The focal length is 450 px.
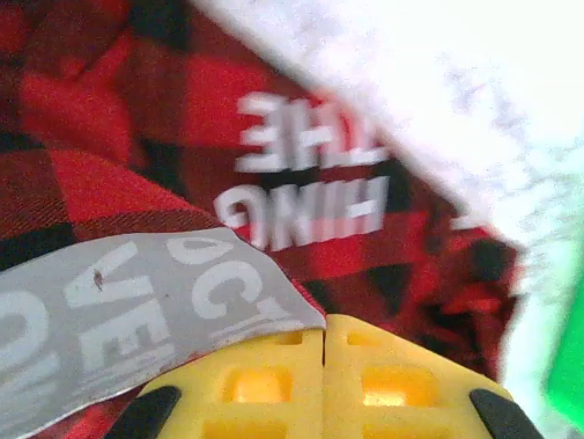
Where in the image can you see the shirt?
[90,323]

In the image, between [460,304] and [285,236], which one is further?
[460,304]

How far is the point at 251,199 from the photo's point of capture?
0.242 m

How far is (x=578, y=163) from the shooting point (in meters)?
0.468

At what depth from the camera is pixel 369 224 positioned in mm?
295

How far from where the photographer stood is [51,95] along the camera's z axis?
0.176 meters

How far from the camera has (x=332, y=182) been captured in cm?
27.0

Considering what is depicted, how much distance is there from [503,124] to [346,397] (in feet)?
1.214

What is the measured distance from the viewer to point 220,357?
0.075 metres

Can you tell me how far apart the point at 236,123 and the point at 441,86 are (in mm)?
171

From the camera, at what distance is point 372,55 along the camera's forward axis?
0.277 metres

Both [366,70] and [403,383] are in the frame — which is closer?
[403,383]

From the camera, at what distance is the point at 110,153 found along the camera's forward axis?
0.631ft

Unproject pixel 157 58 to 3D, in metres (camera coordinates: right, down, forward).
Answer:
(-0.060, -0.072, 0.203)

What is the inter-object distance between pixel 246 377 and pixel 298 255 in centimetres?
19.5

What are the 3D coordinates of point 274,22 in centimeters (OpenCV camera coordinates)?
(-0.9, -10.4, 23.6)

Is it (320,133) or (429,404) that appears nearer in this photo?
(429,404)

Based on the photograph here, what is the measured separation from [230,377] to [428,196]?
0.919ft
